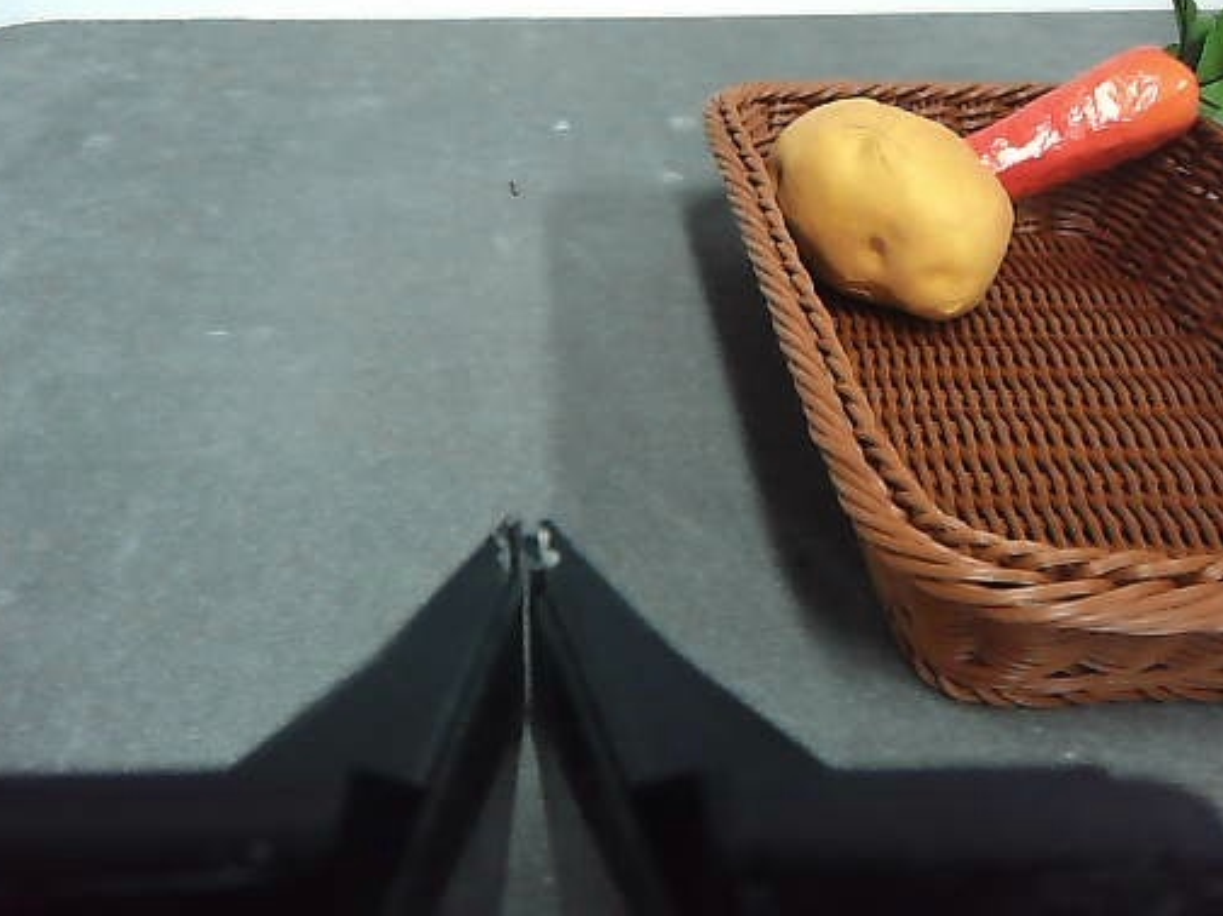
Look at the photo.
From the image, the width of the yellow potato at column 899, row 214 is estimated at 79 millimeters.
The yellow potato at column 899, row 214 sits 359 millimeters from the camera.
The direct distance between the wicker basket at column 1054, row 461 and the yellow potato at column 899, row 214 works out to 90 millimeters.
